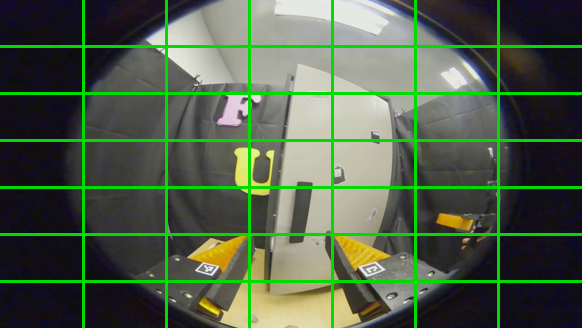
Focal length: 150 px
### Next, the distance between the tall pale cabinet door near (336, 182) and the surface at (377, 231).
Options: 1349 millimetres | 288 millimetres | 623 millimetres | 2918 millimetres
288 millimetres

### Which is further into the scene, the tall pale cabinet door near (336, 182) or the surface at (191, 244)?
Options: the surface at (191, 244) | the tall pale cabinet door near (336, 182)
the surface at (191, 244)

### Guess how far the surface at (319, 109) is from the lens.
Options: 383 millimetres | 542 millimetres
383 millimetres

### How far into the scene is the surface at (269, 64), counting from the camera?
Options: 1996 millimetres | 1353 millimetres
1996 millimetres

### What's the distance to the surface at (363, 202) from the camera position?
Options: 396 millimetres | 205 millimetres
396 millimetres

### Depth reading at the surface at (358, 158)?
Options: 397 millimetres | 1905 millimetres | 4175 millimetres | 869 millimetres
397 millimetres

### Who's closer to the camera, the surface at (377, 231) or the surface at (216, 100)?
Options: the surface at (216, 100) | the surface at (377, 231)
the surface at (377, 231)

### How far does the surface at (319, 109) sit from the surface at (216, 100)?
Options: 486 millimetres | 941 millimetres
941 millimetres

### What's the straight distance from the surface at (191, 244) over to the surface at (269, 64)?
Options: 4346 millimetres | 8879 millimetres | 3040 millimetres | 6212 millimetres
3040 millimetres

